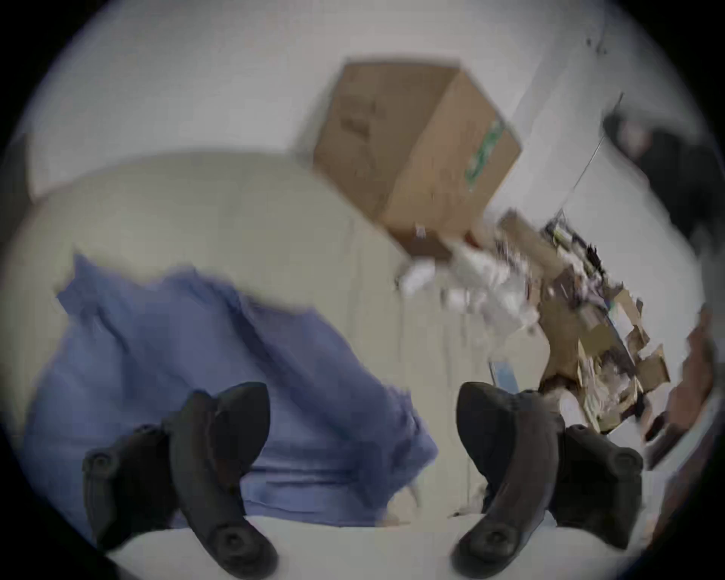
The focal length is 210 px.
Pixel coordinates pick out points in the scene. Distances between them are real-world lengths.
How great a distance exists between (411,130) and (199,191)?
537mm

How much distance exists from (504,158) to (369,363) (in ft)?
2.87

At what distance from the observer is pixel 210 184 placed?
0.42 m

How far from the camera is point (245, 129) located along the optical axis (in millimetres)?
628

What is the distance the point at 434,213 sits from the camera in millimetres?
697

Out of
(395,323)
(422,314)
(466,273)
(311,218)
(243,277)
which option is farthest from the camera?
(466,273)

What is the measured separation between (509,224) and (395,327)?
130.1 cm

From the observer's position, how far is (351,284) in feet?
1.31

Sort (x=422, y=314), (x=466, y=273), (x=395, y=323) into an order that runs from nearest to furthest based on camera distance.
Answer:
(x=395, y=323)
(x=422, y=314)
(x=466, y=273)

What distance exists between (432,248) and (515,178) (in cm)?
134.3

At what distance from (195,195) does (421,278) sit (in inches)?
22.72

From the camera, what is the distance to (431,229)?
2.503 feet

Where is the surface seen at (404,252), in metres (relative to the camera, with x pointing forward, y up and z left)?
(0.580, 0.107, -0.114)

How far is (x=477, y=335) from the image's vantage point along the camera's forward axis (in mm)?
466

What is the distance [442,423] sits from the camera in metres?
0.28

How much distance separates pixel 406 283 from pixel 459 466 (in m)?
0.36

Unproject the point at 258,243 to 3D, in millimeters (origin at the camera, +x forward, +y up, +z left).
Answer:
(362, 87, 192)

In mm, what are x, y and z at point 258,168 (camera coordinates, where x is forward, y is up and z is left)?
(575, 400, 342)

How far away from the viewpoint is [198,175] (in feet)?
1.40

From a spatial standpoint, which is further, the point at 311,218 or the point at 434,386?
the point at 311,218

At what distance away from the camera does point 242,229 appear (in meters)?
0.37

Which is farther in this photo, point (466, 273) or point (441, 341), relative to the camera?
point (466, 273)

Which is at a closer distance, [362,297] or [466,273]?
[362,297]
